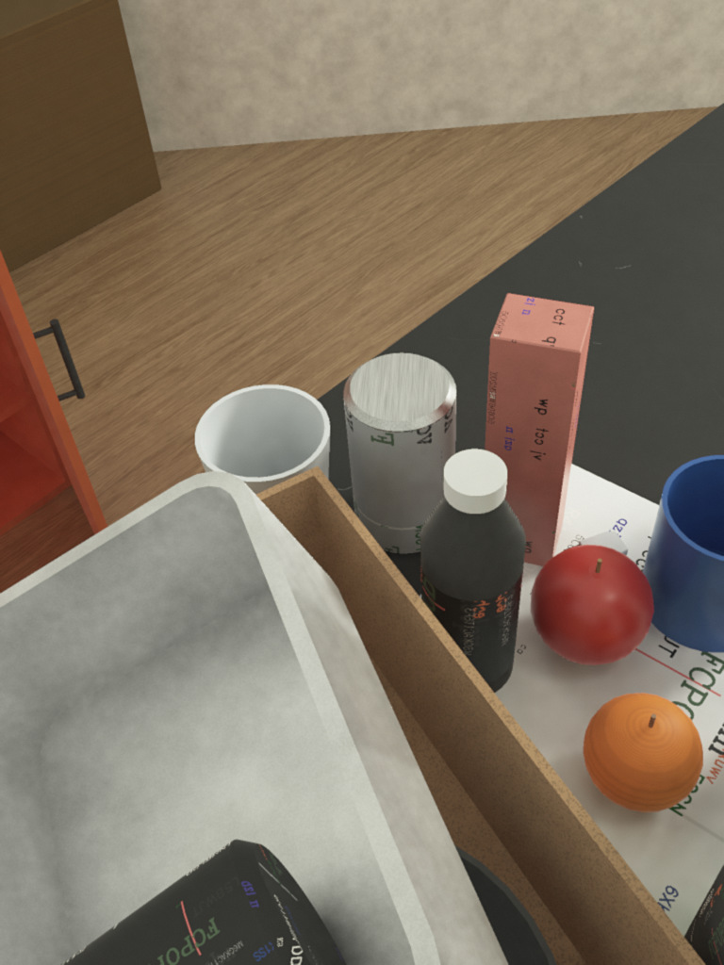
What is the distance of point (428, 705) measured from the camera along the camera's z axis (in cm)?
53.9

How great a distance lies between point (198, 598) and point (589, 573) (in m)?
0.218

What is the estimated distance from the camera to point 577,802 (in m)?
0.417

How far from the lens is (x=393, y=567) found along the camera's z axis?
0.503 meters

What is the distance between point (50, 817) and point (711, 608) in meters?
0.367

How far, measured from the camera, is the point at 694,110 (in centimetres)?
269.6

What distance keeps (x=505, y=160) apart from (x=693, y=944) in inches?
94.73

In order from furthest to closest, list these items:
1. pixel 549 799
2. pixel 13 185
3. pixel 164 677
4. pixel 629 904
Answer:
pixel 13 185 > pixel 164 677 > pixel 549 799 > pixel 629 904

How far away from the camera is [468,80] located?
261.2 centimetres

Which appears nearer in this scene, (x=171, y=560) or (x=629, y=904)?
(x=629, y=904)

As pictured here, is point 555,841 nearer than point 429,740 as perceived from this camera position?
Yes

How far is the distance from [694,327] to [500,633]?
372 mm

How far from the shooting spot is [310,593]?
42.3cm

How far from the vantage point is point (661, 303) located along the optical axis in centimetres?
81.3

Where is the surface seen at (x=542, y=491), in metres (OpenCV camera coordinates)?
(0.106, 0.005, 0.593)

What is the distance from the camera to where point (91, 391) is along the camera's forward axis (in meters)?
2.090

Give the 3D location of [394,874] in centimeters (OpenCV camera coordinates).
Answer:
(1.0, 12.2, 31.4)
